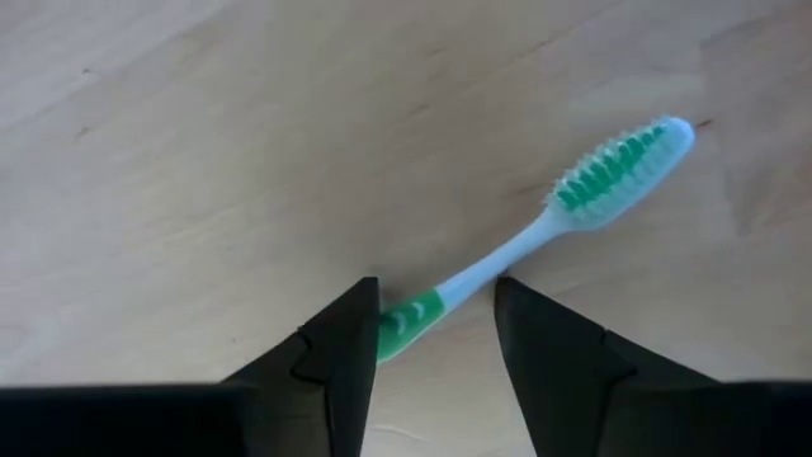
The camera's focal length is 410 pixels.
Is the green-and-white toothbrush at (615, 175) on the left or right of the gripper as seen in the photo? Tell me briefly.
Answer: To center on the green-and-white toothbrush at (615, 175), the arm must translate right.
